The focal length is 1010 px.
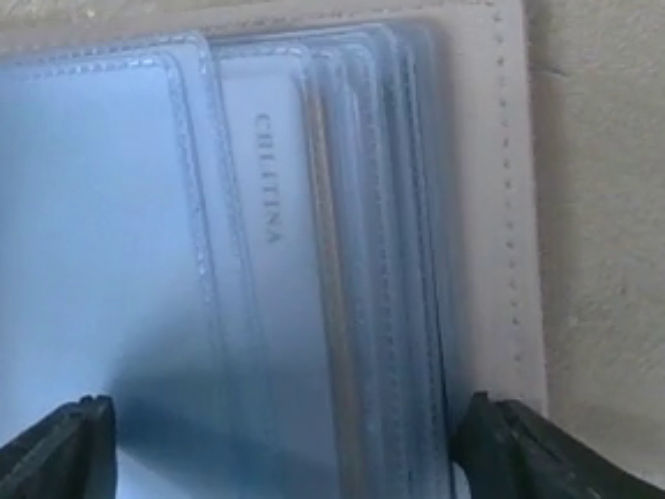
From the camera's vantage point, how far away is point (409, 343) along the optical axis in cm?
14.6

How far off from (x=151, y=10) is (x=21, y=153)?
31 mm

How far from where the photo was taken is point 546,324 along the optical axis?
158 mm

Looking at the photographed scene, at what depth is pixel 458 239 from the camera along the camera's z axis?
0.154 metres

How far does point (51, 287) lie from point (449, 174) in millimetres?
63

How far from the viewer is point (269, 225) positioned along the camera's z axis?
0.139 metres

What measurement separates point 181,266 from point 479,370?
0.164 ft

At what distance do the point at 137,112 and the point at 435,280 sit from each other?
50mm

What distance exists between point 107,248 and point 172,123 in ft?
0.073

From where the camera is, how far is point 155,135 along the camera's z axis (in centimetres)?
14.1

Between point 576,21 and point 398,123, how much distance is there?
3.2 cm

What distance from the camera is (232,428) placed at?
0.486ft

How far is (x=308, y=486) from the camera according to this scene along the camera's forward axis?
14.7 centimetres

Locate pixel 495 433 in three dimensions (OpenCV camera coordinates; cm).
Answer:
(2.1, 2.4, 13.1)

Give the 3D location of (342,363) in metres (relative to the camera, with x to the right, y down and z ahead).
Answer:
(0.001, 0.016, 0.142)

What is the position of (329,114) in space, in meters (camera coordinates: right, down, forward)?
(-0.001, -0.018, 0.134)

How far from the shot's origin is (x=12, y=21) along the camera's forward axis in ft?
0.534

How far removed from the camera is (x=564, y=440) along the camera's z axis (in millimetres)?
125
